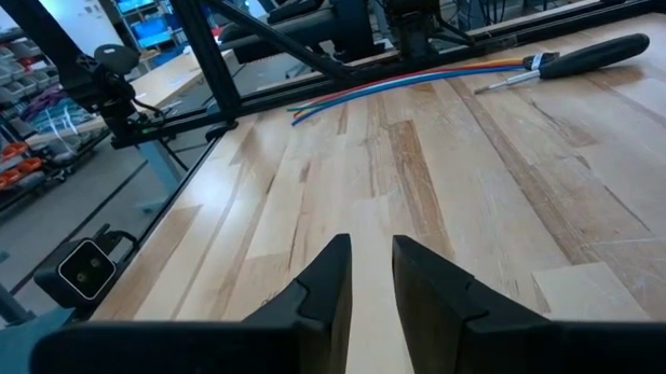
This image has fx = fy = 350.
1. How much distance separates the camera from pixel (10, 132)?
The range from the camera to pixel (10, 132) is 300.2 centimeters.
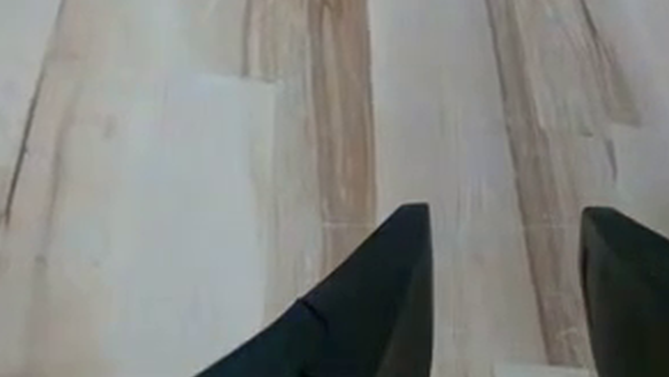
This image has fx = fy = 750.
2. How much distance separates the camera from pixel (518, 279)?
The range from the camera to pixel (518, 279) is 31.1 centimeters.
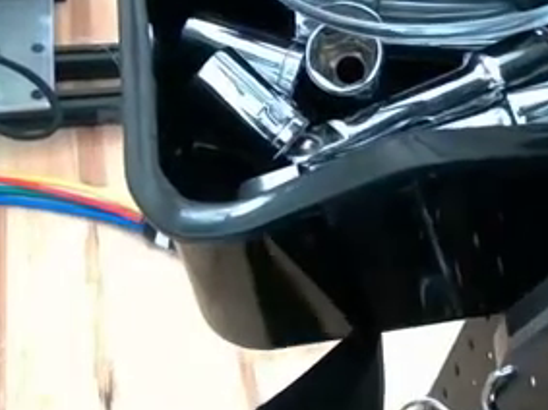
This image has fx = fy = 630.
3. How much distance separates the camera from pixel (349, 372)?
The range from the camera to pixel (349, 372) is 8.4 centimeters.
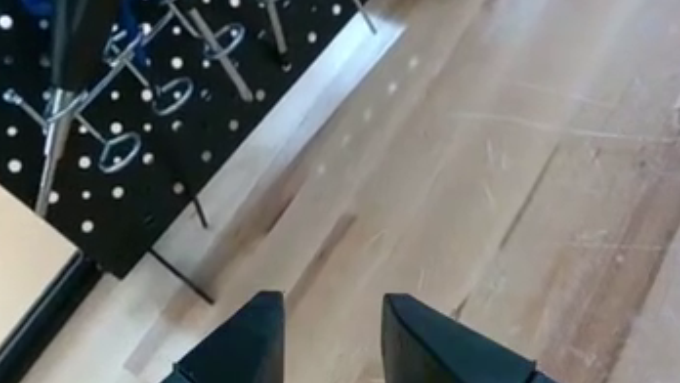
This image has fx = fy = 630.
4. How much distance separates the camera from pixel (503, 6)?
The range from the camera to pixel (503, 6) is 36.6 centimeters.
